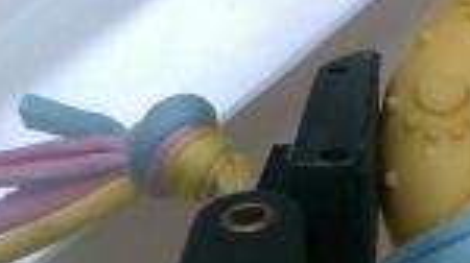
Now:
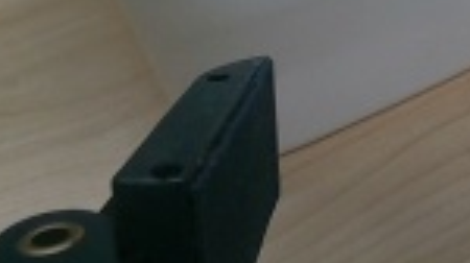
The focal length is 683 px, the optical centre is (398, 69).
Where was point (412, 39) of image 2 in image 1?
hidden
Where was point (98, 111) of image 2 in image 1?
out of view
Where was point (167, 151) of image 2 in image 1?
on the gripper
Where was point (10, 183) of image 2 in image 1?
out of view
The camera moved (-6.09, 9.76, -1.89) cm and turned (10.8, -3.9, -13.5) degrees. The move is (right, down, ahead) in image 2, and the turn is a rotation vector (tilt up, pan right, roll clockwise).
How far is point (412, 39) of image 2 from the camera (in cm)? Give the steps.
Same point in image 1: hidden, so can't triangulate
Estimated depth ≈ 24.6 cm
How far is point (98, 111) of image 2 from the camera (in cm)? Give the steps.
Same point in image 1: out of view, so can't triangulate
Estimated depth ≈ 28.1 cm
